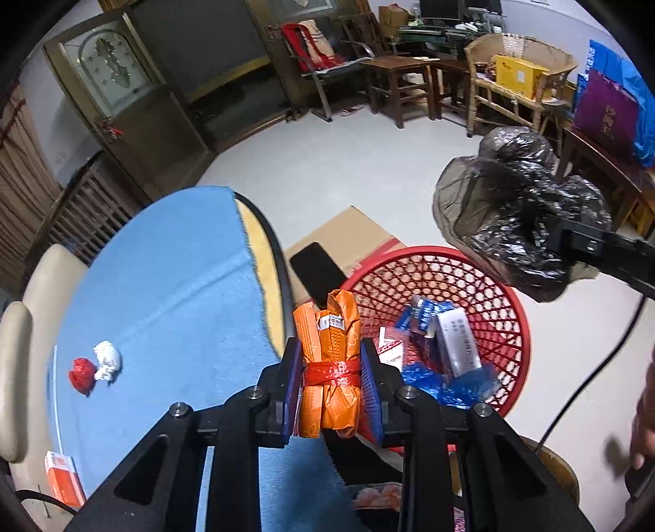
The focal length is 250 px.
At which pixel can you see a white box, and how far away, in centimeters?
(457, 337), 31.0 centimeters

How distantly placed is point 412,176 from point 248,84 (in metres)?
2.04

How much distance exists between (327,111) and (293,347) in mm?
2190

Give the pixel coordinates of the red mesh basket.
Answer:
[483,286]

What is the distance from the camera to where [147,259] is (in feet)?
1.39

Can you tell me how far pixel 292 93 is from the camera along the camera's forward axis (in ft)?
6.43

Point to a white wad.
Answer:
(107,360)

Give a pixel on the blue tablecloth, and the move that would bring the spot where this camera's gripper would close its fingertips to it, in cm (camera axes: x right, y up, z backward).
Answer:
(163, 286), offset (-27.2, 2.5, -22.7)

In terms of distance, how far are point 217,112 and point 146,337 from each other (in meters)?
2.64

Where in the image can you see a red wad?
(82, 375)

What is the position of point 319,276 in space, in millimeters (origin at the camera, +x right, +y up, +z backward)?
(-14, 7, -484)

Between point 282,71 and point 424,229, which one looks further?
point 282,71

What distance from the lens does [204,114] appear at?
1965mm

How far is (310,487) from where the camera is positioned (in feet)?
0.55

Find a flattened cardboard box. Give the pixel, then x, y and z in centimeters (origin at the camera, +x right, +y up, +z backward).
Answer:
(348, 237), at (4.5, 9.0, -52.1)

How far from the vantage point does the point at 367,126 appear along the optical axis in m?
1.64

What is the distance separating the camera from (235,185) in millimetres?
1695

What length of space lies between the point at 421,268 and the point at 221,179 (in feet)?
6.49

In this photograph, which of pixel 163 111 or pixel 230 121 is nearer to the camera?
pixel 163 111

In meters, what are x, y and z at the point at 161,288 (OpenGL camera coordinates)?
(-0.277, -0.013, -0.358)

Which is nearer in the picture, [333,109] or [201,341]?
[201,341]

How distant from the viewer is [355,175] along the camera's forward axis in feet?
4.42

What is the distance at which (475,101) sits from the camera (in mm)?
1058
